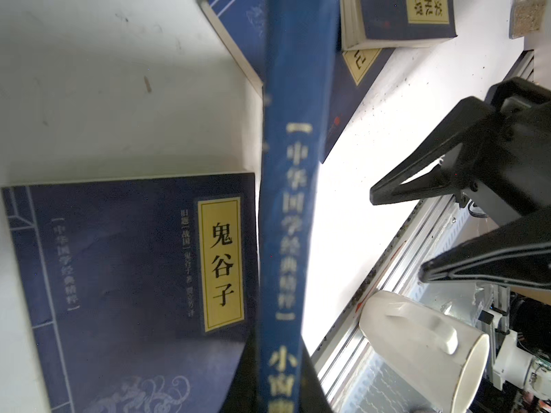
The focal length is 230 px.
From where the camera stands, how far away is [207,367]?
0.579 feet

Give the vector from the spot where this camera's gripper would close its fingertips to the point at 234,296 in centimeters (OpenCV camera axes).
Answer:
(-3.0, 1.5, 8.1)

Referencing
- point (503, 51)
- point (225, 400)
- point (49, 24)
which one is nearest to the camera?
point (225, 400)

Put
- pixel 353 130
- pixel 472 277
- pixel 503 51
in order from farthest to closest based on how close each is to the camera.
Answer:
pixel 503 51 → pixel 353 130 → pixel 472 277

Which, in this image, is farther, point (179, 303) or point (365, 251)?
point (365, 251)

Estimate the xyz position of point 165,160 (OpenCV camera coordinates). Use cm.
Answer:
(-6.9, -2.8, 14.5)

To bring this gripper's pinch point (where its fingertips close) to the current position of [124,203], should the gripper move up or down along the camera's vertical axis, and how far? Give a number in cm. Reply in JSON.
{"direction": "up", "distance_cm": 5.0}

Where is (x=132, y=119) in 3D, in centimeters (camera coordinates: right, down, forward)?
(-8.2, -4.7, 13.1)

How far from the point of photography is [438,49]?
297 mm

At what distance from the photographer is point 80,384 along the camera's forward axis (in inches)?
5.43

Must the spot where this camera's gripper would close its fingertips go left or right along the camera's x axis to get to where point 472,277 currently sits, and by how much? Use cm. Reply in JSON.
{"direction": "right", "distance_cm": 10.9}

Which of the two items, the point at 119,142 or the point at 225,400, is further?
the point at 119,142

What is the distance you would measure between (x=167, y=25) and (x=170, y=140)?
0.060m

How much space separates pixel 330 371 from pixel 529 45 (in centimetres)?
73.2

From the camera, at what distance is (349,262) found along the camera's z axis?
277 mm

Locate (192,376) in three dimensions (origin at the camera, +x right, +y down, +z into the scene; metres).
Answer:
(-0.061, 0.116, 0.172)

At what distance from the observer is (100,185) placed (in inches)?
4.95

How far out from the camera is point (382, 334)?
0.891 ft

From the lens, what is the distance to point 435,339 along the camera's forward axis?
0.219 meters

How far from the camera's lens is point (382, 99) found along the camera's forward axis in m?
0.253

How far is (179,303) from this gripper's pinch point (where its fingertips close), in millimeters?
88

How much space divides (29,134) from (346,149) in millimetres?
230

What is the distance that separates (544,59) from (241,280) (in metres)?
0.792

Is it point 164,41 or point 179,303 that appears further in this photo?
point 179,303

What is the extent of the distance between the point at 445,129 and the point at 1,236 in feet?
0.809

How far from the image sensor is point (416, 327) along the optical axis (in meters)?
0.237

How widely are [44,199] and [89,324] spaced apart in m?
0.071
